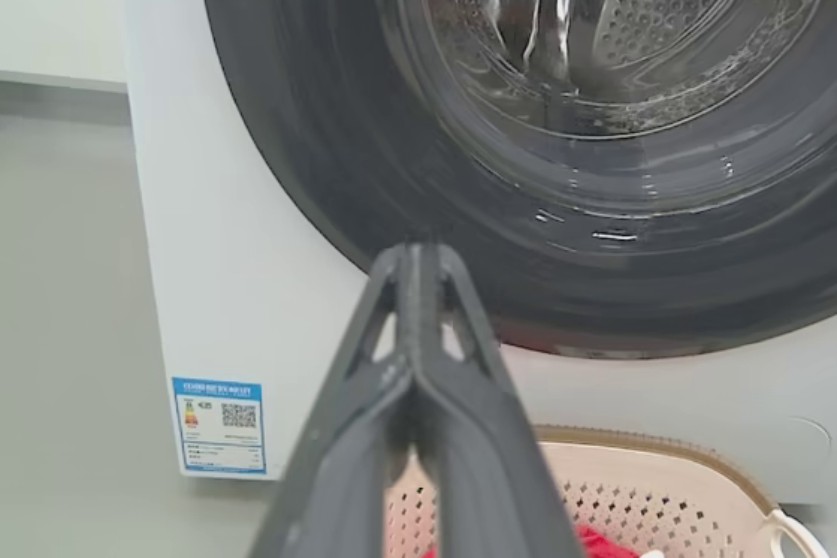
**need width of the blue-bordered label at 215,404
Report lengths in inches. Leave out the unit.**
2.6

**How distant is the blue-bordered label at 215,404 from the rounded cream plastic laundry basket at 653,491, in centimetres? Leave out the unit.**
33.2

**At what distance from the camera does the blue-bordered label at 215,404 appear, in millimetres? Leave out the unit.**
553

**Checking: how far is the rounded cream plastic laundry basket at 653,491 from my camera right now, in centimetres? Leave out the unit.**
53.5

